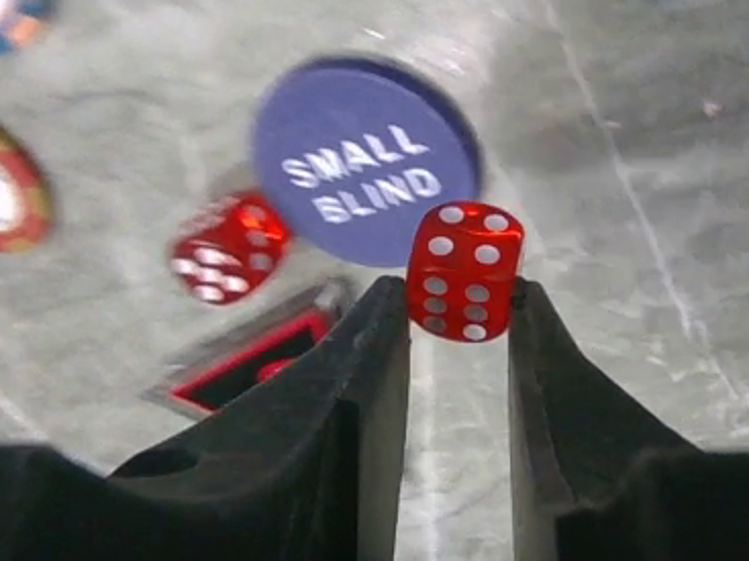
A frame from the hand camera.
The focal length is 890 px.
Query: Would the die seen at (468, 243) go between two walls 4 cm apart? True or false?
Result: true
